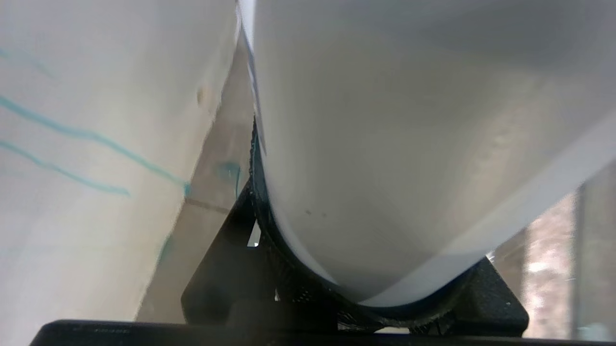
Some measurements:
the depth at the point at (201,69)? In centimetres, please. Somewhere near 30.7 cm.
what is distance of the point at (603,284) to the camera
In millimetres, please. It's about 246 mm away.
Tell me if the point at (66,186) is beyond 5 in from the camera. Yes
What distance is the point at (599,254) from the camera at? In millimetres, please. Estimated at 255 mm.
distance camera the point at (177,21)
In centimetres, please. Roughly 24.9 cm from the viewpoint.
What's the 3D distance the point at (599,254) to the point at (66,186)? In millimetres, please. The distance is about 398 mm.
